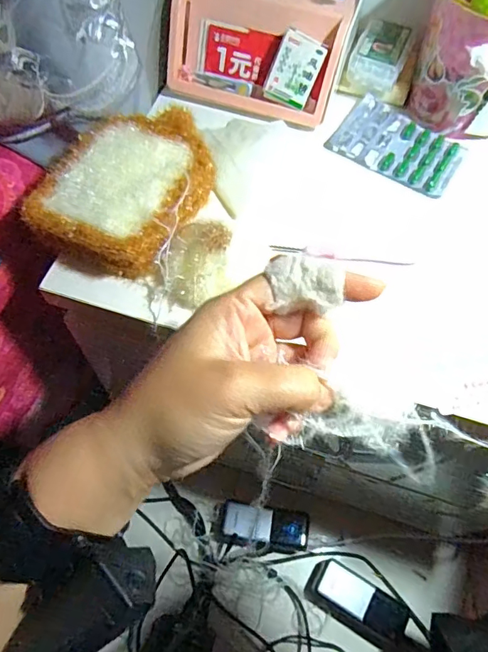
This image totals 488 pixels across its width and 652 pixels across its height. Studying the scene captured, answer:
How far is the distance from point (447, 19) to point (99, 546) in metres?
0.476

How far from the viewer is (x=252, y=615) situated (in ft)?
2.243

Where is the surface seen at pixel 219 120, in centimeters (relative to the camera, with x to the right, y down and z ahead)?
(-2.5, -20.7, 47.6)

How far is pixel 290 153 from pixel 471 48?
169 mm

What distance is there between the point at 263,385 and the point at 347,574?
1.947 ft

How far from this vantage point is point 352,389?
34.6 centimetres

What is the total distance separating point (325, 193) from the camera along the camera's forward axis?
1.437ft

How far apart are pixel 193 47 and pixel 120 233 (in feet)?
0.801

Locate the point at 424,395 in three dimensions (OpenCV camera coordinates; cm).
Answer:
(13.2, 5.1, 34.4)

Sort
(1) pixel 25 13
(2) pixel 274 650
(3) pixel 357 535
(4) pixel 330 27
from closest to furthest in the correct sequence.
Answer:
(1) pixel 25 13, (4) pixel 330 27, (2) pixel 274 650, (3) pixel 357 535

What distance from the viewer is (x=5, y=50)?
34.6cm

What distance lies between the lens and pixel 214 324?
0.766 feet

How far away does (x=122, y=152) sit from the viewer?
392 millimetres

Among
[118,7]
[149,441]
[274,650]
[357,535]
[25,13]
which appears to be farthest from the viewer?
[357,535]

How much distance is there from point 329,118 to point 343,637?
697 mm

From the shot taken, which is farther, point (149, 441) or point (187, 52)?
point (187, 52)

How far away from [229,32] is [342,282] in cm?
34.3

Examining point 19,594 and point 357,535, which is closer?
point 19,594

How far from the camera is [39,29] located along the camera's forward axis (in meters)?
0.338

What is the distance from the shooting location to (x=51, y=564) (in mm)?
235

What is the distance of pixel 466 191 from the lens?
0.440 m

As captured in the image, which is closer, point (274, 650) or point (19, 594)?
point (19, 594)

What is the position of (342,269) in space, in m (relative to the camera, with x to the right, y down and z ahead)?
(0.051, -0.029, 0.242)
